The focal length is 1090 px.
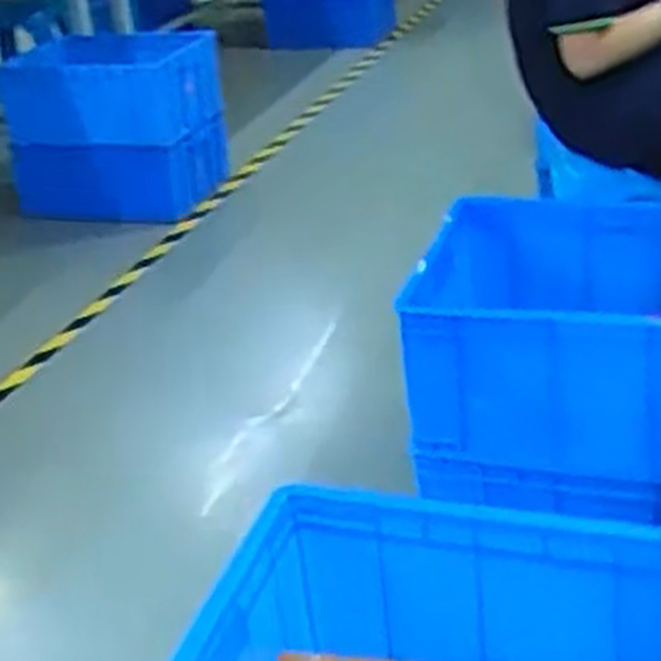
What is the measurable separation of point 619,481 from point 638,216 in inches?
16.49

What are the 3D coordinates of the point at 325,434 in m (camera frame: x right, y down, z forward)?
(-0.010, 0.204, 2.181)

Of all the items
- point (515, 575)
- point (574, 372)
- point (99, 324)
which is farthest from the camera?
point (99, 324)

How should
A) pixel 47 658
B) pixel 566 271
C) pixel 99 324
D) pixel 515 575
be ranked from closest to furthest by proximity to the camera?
1. pixel 515 575
2. pixel 566 271
3. pixel 47 658
4. pixel 99 324

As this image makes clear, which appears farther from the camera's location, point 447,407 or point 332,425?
point 332,425

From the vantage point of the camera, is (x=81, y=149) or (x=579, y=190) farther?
(x=81, y=149)

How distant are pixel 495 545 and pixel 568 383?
17.01 inches

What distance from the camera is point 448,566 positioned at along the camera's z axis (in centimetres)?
104.8

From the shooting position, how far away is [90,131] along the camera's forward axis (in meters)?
2.789

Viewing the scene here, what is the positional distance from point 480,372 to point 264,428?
32.08 inches

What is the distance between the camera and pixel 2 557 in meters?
2.108

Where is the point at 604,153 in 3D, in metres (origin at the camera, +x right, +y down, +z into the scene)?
(0.496, -0.320, 1.952)

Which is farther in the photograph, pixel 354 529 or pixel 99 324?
pixel 99 324

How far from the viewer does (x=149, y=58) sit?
2.835 metres

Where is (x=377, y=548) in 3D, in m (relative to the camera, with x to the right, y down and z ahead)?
(0.045, 0.206, 1.067)

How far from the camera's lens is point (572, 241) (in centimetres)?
164.6

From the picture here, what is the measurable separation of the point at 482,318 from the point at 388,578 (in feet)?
1.427

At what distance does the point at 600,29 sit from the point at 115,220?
5.157 feet

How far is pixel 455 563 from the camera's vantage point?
104.6 cm

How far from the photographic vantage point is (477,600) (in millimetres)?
1044

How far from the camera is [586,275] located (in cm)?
166.0

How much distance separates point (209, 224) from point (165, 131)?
0.287m

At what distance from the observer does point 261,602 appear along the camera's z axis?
41.79 inches
